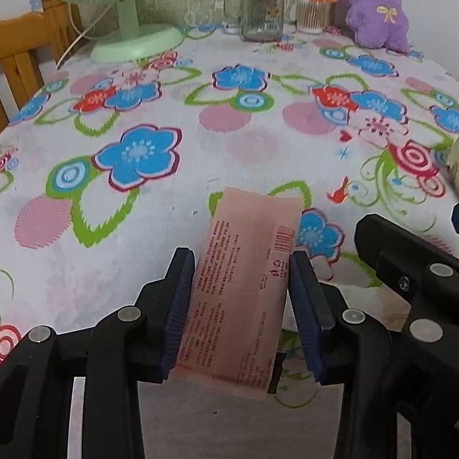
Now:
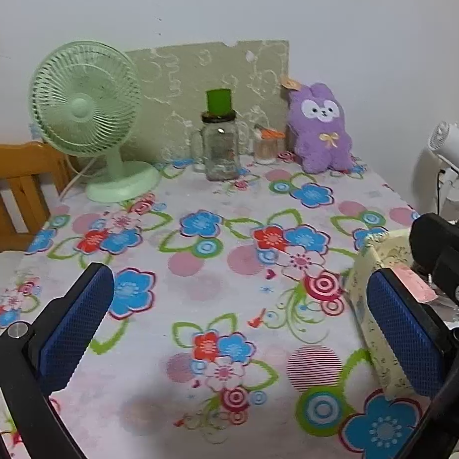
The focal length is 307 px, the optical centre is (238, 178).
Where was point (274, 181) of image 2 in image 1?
[324, 48]
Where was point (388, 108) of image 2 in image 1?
[441, 4]
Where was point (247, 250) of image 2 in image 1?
[307, 107]
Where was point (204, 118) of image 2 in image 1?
out of view
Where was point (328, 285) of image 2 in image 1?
[419, 158]
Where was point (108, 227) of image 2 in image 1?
[116, 84]
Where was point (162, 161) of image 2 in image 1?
[184, 25]
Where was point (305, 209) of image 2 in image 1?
[368, 76]
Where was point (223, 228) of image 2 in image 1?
[271, 82]
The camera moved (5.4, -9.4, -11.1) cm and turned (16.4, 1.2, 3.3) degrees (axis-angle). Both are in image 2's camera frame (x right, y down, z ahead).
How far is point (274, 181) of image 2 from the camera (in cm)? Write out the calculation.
In image 1: (324, 48)
Lens distortion: too large to triangulate
Depth ≈ 64.0 cm
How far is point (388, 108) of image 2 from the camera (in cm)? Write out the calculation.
In image 1: (441, 4)
Lens distortion: too large to triangulate
Depth ≈ 78.5 cm
